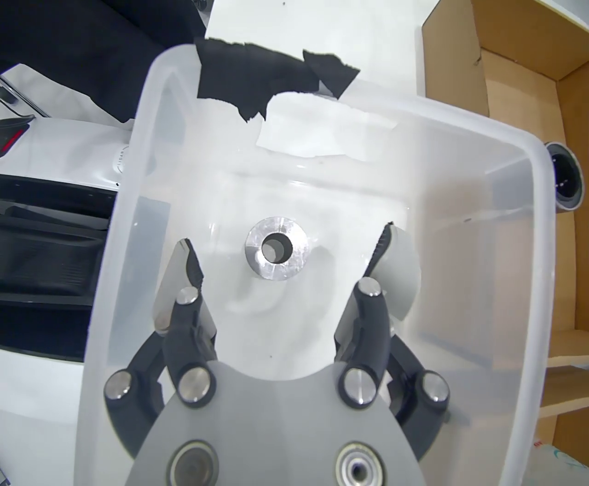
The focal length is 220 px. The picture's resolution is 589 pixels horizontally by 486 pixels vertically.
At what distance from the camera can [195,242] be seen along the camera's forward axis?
175mm

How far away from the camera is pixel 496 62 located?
0.221m

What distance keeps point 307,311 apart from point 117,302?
0.133 metres

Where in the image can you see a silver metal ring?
(276, 249)

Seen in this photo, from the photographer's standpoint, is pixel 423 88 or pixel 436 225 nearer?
pixel 436 225

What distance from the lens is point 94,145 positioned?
1.332ft

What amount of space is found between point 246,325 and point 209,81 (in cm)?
16.0

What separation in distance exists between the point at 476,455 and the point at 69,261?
645 millimetres

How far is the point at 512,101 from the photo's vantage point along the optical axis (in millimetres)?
217

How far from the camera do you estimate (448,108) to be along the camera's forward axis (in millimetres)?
97

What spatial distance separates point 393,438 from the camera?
0.047 meters

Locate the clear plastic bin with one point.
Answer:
(536, 156)

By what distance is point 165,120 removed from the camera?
0.094 meters

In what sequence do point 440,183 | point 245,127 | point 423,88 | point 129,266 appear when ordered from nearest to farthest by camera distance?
1. point 129,266
2. point 245,127
3. point 440,183
4. point 423,88

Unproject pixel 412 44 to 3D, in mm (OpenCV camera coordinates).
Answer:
(135, -202, 217)

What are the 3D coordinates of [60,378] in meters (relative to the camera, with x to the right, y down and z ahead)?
(-0.391, 0.251, 0.348)

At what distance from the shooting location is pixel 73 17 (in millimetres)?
278

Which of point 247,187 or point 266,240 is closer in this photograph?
point 266,240

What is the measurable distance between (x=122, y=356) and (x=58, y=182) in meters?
0.478
